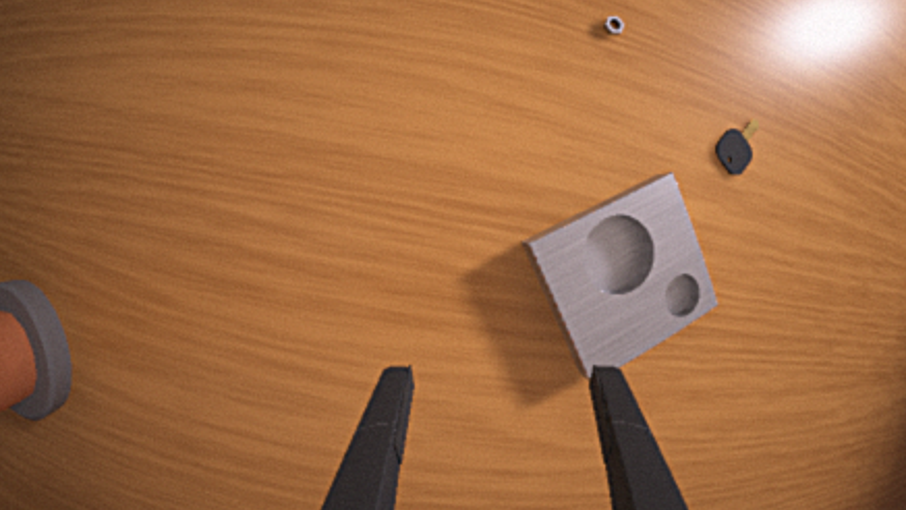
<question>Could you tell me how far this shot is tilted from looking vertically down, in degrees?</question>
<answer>7 deg</answer>
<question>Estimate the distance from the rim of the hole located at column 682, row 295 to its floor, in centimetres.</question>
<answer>0.8 centimeters</answer>
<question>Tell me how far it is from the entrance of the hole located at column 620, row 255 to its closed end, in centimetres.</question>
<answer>1.1 centimeters</answer>
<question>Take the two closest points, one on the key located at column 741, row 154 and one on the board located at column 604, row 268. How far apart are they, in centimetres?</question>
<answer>4.5 centimeters</answer>
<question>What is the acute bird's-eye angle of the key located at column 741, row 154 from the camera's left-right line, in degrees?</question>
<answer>45 deg</answer>
